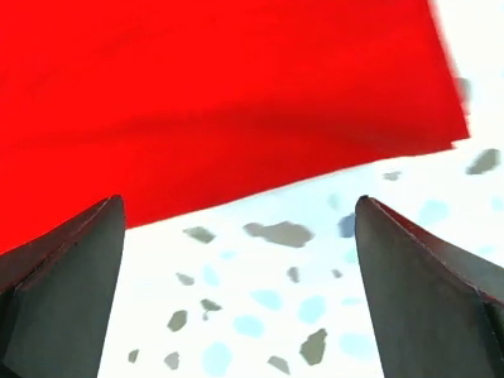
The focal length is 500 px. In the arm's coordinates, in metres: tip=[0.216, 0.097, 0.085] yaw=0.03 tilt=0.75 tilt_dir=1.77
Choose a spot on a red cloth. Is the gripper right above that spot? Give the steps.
Red cloth: pixel (178, 27)
Going straight down, the gripper lands at: (266, 168)
Error right in the picture ≈ -0.038 m
Error up in the picture ≈ 0.062 m
Picture right, in the arm's axes = (cos(yaw), sin(yaw)) = (cos(0.03), sin(0.03)) = (1.000, 0.030)
Picture up, in the arm's axes = (-sin(yaw), cos(yaw)) = (-0.030, 1.000)
Move = error right × picture right + error up × picture up = -0.038 × (1.000, 0.030) + 0.062 × (-0.030, 1.000) = (-0.040, 0.061) m
Target = tip + move = (0.216, 0.097) + (-0.040, 0.061) = (0.176, 0.158) m
Length of the move = √((-0.040)² + 0.061²) = 0.073 m
Lined up (within 0.02 m)? 0.073 ≥ 0.02, so no
